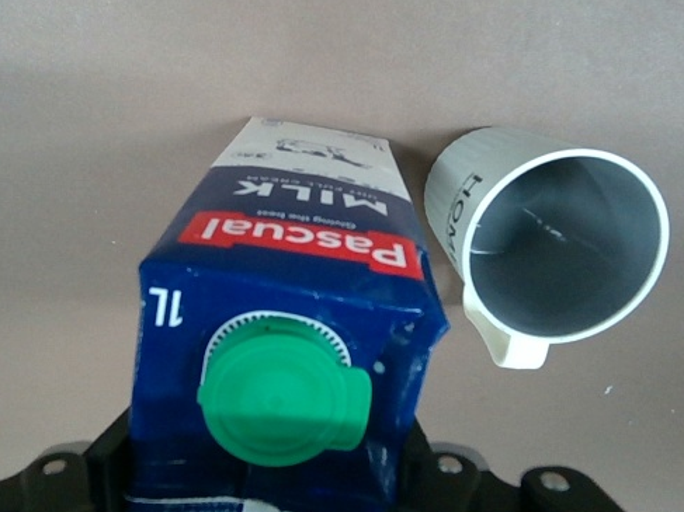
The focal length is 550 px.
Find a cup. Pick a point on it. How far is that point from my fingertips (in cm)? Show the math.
Where the fingertips would meet: at (272, 430), depth ≈ 16.4 cm
Cup: at (552, 229), depth ≈ 29.3 cm
Forward = object depth − fingertip depth = 29.3 − 16.4 = 12.9 cm
Right of the fingertips ≈ 14.4 cm
Down from the fingertips ≈ -6.0 cm
Total distance = √(forward² + right² + down²) = √(12.9² + 14.4² + (-6.0)²) = 20.2 cm
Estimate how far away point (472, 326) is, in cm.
33.1
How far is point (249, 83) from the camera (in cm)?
29.4
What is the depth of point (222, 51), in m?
0.29
